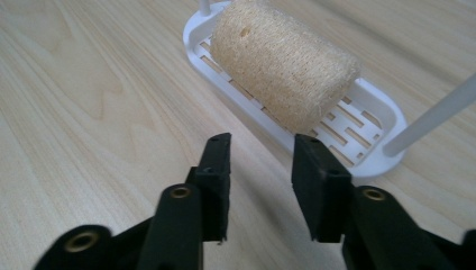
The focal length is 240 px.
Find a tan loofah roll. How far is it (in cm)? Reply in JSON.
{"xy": [296, 72], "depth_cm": 12.0}
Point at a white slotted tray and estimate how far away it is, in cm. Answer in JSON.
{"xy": [364, 122], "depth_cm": 15.5}
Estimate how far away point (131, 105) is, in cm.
16.6
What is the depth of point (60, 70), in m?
0.18
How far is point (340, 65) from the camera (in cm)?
11.3
